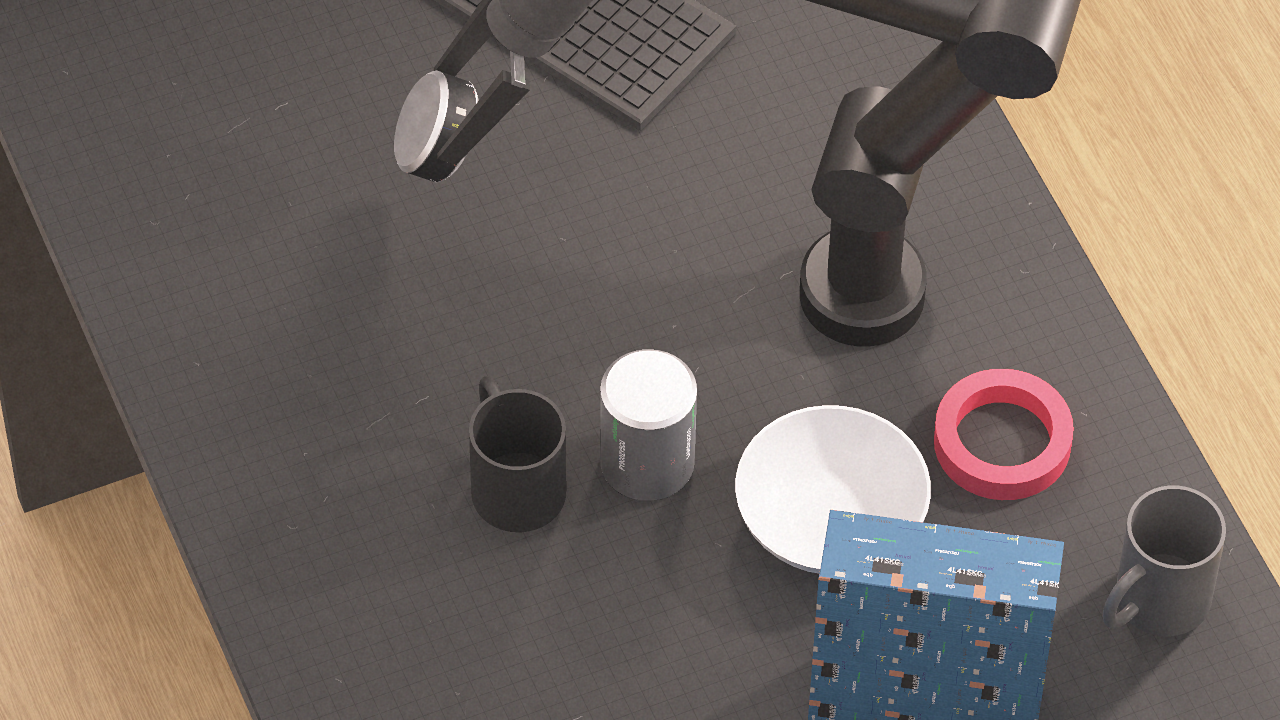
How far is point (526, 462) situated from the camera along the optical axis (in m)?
3.793

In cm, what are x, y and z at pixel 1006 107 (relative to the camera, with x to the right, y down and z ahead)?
(37.9, -26.1, 499.8)

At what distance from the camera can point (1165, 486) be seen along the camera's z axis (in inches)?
144.63

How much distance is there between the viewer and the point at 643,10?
4.030m

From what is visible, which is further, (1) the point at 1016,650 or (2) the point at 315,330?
(2) the point at 315,330

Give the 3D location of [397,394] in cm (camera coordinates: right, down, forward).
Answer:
(-19.2, 2.7, 383.2)

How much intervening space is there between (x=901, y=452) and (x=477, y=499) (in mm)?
332

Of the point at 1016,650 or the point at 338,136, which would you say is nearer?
the point at 1016,650

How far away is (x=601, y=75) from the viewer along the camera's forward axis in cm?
399.1

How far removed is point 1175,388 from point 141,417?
53.25 inches

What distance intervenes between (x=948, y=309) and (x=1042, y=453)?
0.553ft

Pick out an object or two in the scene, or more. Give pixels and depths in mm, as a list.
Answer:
- can (431, 124): 3822 mm
- box (931, 621): 3519 mm

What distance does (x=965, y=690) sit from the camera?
3592mm

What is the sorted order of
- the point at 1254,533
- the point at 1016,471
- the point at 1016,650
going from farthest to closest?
the point at 1254,533 → the point at 1016,471 → the point at 1016,650

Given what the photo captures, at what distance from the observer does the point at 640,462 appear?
12.232ft

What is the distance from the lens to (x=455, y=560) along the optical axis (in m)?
3.746

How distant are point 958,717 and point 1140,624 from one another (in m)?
0.180

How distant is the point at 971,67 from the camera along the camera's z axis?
11.610 feet
